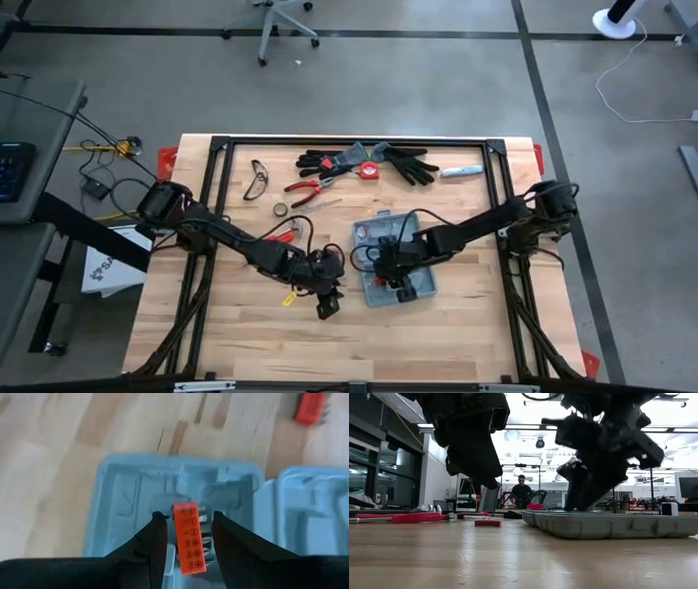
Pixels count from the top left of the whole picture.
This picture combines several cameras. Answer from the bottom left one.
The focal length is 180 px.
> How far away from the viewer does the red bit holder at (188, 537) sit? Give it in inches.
About 4.8 in
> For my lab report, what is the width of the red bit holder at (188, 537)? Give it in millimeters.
About 17 mm
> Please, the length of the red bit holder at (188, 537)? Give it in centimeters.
About 4.8 cm
